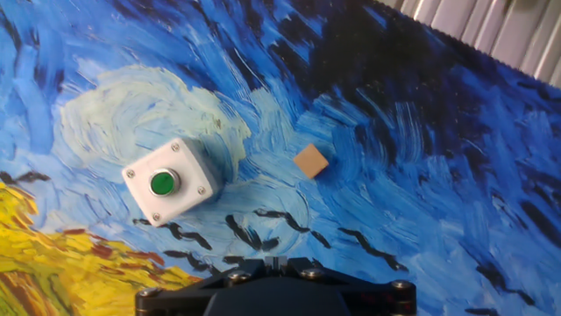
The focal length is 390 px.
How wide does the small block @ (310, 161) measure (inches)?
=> 1.1
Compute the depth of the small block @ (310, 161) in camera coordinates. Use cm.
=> 44.7
